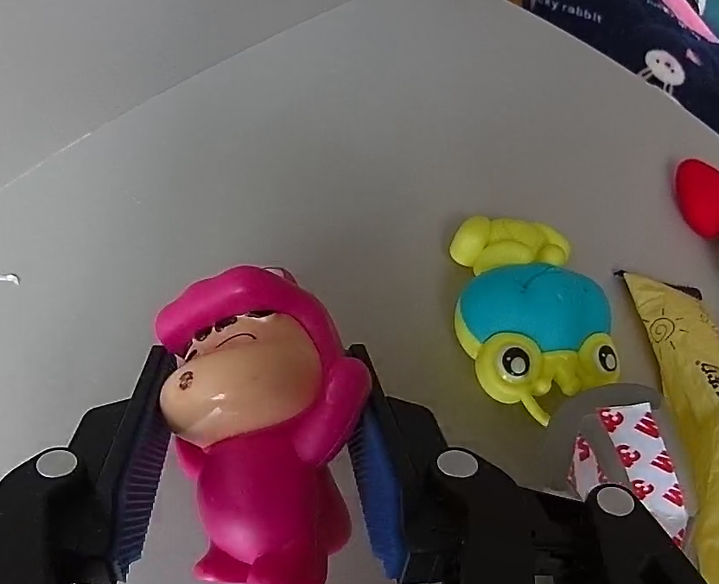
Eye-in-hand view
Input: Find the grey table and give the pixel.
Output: [258, 161]
